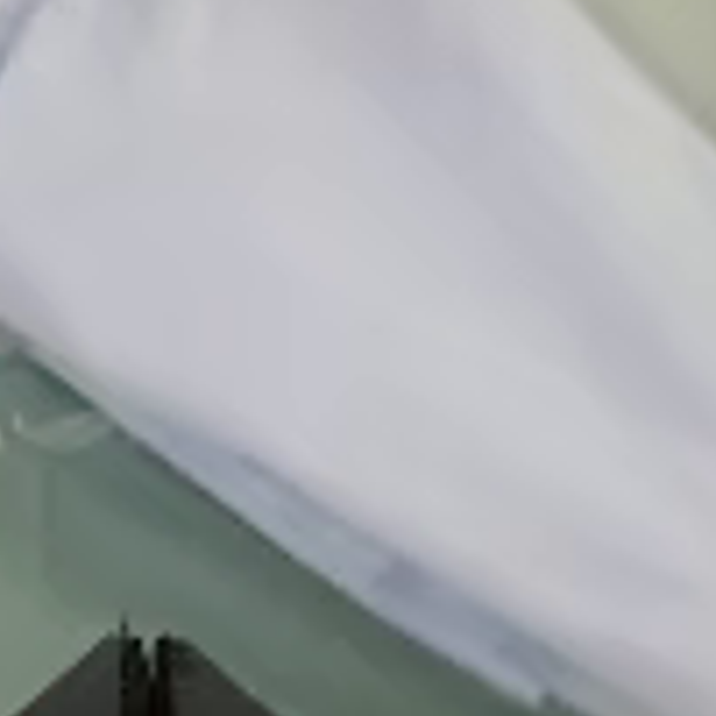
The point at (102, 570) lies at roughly 40.1 centimetres from the camera.
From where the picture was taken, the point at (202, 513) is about 41.8 centimetres away.
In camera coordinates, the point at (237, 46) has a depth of 43.6 centimetres.
